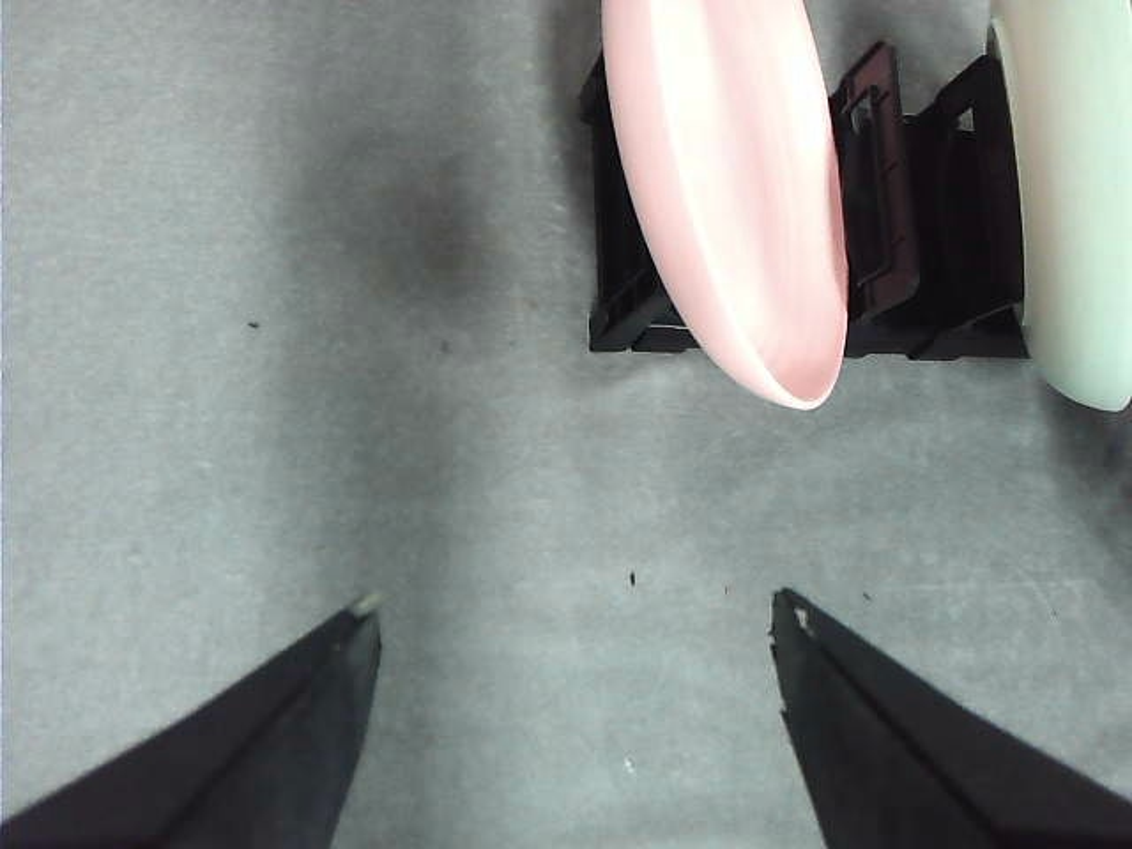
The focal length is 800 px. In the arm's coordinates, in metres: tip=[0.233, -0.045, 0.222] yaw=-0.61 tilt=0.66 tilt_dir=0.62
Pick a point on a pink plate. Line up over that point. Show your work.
Pink plate: at (734, 197)
Spot straight below the gripper: (451, 632)
Gap right in the image ≈ 0.097 m
Gap up in the image ≈ 0.164 m
Image right, in the arm's axes = (cos(yaw), sin(yaw)) = (cos(-0.61), sin(-0.61)) = (0.820, -0.573)
Image up, in the arm's axes = (-sin(yaw), cos(yaw)) = (0.573, 0.820)
Move = gap right × image right + gap up × image up = 0.097 × (0.820, -0.573) + 0.164 × (0.573, 0.820) = (0.174, 0.079) m
New position = tip + move = (0.233, -0.045) + (0.174, 0.079) = (0.407, 0.034) m
Length of the move = √(0.174² + 0.079²) = 0.191 m
Already lined up (within 0.02 m)? 0.191 ≥ 0.02, so no
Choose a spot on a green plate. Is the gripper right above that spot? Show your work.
Green plate: at (1070, 177)
Spot straight below the gripper: (451, 632)
Gap right in the image ≈ 0.186 m
Gap up in the image ≈ 0.144 m
Image right, in the arm's axes = (cos(yaw), sin(yaw)) = (cos(-0.61), sin(-0.61)) = (0.820, -0.573)
Image up, in the arm's axes = (-sin(yaw), cos(yaw)) = (0.573, 0.820)
Move = gap right × image right + gap up × image up = 0.186 × (0.820, -0.573) + 0.144 × (0.573, 0.820) = (0.235, 0.012) m
New position = tip + move = (0.233, -0.045) + (0.235, 0.012) = (0.468, -0.033) m
Length of the move = √(0.235² + 0.012²) = 0.235 m
Lined up (within 0.02 m)? 0.235 ≥ 0.02, so no
